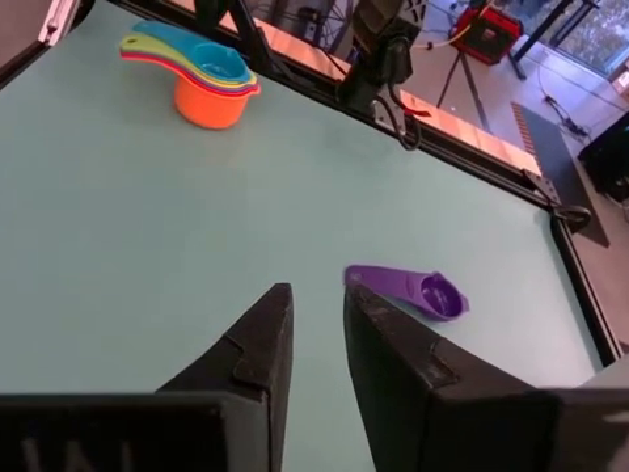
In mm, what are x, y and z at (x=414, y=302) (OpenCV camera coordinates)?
(97, 65, 425)

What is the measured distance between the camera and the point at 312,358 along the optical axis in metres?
0.360

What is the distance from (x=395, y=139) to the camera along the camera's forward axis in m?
0.640

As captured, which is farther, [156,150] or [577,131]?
[577,131]

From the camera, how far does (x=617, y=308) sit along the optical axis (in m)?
2.396

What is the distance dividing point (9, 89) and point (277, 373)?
464 millimetres

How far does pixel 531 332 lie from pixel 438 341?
1.621 feet

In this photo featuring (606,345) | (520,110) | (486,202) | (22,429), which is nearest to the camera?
(22,429)

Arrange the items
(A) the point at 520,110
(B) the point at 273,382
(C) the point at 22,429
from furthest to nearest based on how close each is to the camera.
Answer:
(A) the point at 520,110 → (B) the point at 273,382 → (C) the point at 22,429

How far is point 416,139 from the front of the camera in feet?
2.080

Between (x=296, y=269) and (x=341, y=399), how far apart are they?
12.4cm

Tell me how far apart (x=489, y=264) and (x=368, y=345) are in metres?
0.512

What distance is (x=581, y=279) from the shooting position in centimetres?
60.2

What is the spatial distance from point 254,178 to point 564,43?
191.08 inches

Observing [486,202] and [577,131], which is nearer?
[486,202]

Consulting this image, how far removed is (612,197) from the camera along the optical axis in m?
3.360

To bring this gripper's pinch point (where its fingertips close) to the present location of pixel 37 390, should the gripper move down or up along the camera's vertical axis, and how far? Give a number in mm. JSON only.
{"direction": "down", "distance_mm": 80}

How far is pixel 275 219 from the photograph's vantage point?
1.435 feet

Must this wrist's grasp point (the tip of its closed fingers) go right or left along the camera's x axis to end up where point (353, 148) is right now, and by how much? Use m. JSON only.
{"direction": "right", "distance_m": 0.047}

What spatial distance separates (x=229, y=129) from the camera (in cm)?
49.4

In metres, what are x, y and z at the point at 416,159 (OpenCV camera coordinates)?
(0.147, -0.112, 0.630)

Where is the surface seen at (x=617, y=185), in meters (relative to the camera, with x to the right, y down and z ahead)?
(2.262, -0.378, 3.294)

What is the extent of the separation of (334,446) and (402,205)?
315mm

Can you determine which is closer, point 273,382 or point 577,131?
point 273,382

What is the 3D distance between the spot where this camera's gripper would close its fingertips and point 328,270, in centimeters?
31.8

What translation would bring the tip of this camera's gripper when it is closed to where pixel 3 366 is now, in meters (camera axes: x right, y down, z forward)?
(-0.202, 0.065, 0.147)

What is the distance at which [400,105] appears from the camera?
0.600 meters
